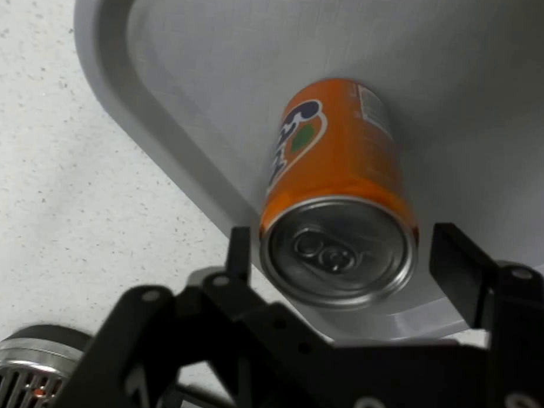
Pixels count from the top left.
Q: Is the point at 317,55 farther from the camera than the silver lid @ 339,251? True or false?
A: True.
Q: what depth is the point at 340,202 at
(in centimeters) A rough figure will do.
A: Roughly 14 cm.
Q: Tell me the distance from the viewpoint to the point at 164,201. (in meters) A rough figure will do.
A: Around 0.28 m.
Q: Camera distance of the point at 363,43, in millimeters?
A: Looks like 206 mm.
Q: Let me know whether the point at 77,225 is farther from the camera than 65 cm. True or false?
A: False.
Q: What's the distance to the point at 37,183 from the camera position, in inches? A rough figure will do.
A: I'd estimate 11 in.
